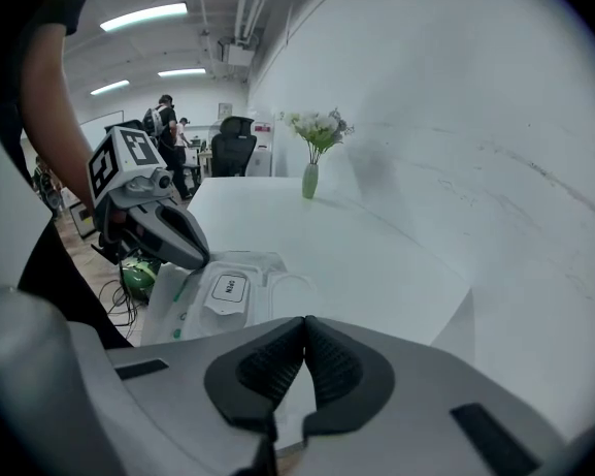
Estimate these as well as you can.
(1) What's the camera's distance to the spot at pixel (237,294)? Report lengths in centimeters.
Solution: 15.8 centimeters
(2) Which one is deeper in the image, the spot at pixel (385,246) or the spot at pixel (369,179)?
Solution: the spot at pixel (369,179)
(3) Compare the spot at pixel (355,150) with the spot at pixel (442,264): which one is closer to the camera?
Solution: the spot at pixel (442,264)
